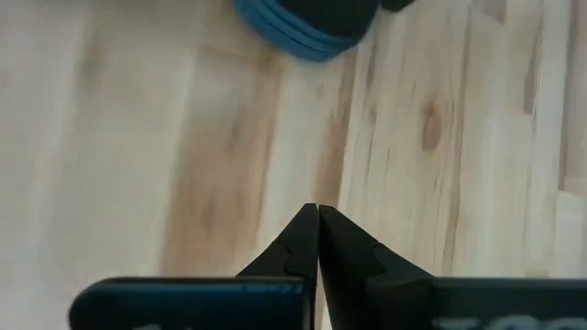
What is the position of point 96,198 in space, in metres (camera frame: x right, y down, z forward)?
(-0.082, 0.013, 0.122)

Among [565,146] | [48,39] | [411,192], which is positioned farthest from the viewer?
[565,146]

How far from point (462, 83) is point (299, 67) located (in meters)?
0.13

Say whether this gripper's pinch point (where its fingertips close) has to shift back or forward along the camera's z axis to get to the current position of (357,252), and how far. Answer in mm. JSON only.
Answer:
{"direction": "back", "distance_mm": 40}

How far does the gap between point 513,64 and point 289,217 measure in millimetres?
229

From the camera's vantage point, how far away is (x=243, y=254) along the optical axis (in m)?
0.15

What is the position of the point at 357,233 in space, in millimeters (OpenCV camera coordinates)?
(16, 18, 80)

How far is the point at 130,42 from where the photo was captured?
12.8 centimetres

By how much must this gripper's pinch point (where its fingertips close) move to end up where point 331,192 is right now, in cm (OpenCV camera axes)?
(1.0, -0.5, 5.8)

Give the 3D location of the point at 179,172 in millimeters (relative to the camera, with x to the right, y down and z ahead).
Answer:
(-53, 2, 135)

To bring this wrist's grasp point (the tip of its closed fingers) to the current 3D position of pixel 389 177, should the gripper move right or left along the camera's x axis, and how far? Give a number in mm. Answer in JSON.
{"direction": "right", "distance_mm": 48}

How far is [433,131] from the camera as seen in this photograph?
201 millimetres

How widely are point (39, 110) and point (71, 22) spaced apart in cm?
3.8

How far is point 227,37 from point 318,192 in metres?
0.09

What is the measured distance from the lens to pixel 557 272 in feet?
0.86

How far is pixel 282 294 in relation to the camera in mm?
34

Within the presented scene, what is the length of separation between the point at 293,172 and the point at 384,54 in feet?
0.32

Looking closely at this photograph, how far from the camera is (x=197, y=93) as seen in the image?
0.14 meters

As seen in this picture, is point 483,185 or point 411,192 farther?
point 483,185

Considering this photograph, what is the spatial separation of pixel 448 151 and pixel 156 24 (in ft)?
0.63

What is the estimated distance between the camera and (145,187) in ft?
0.42

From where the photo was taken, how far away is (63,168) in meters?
0.12

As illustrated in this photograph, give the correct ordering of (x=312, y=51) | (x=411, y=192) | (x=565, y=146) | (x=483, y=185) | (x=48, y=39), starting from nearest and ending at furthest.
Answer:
(x=48, y=39)
(x=312, y=51)
(x=411, y=192)
(x=483, y=185)
(x=565, y=146)

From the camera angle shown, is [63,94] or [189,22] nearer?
[63,94]

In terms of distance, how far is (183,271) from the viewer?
0.14 meters

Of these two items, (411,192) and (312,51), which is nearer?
(312,51)

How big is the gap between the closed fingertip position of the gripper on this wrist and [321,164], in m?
0.06
